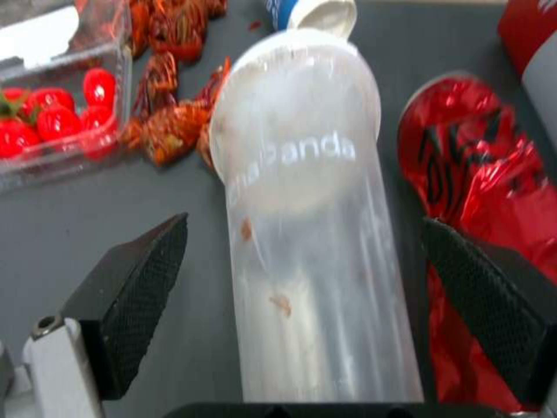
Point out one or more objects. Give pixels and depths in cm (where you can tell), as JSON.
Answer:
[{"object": "crumpled red drink can", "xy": [481, 191], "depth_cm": 12.5}, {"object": "clear plastic cup", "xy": [302, 146]}]

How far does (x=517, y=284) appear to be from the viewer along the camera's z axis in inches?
3.01

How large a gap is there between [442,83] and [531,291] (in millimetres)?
111

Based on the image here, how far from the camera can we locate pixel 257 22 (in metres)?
0.332

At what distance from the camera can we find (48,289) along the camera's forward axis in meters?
0.173

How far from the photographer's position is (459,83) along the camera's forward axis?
15.3 cm

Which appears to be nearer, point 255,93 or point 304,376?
point 304,376

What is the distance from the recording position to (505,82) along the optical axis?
9.38 inches

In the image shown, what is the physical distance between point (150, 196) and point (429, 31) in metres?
0.297

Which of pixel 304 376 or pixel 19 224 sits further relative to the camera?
pixel 19 224

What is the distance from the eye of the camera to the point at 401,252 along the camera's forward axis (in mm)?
167

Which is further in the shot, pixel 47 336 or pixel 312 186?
pixel 312 186

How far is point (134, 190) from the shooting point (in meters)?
0.210

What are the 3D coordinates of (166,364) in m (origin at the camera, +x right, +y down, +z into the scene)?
(-0.059, 0.061, 0.146)

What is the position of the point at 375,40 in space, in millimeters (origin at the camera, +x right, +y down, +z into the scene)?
(100, -131, 290)

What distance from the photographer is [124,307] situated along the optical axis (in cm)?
7.6

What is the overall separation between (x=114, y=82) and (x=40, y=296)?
14.3 centimetres

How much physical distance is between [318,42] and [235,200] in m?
0.063
